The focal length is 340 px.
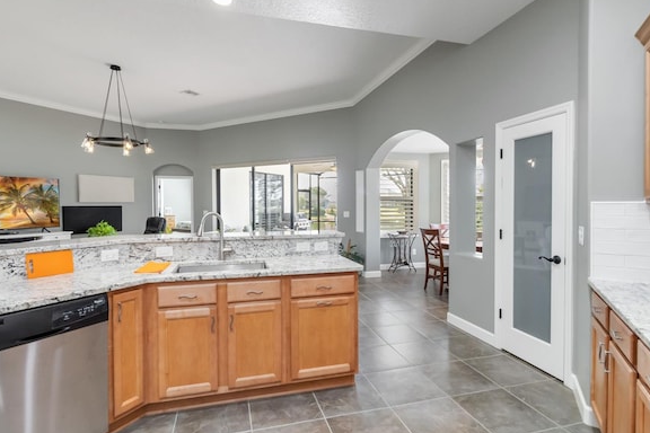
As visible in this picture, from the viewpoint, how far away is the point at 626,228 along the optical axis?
2153mm

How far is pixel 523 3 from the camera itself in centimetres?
276

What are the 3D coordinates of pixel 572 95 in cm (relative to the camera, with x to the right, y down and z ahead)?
(177, -87, 245)

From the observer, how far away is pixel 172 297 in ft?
7.25

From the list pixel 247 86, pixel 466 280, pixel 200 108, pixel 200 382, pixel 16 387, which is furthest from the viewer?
pixel 200 108

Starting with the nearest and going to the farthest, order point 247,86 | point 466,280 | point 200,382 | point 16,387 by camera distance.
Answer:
point 16,387
point 200,382
point 466,280
point 247,86

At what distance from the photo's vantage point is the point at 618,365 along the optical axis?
1623mm

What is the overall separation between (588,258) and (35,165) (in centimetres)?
775

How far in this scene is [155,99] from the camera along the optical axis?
594 centimetres

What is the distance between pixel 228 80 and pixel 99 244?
3.51 m

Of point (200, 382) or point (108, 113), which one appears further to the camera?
point (108, 113)

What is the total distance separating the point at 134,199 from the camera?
724cm

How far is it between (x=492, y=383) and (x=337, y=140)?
4.78 m

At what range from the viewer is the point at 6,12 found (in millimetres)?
3166

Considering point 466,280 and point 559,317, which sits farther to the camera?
point 466,280

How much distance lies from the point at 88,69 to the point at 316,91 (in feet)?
11.0

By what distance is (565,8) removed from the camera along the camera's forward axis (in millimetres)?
2476

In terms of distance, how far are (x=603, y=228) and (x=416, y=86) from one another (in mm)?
2857

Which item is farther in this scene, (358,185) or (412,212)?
(412,212)

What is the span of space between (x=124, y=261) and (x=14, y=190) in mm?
4558

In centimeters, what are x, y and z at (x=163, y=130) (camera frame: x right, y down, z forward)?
(-370, -197, 757)

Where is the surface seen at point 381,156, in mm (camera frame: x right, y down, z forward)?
(954, -1023, 5710)

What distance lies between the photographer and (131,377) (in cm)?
210
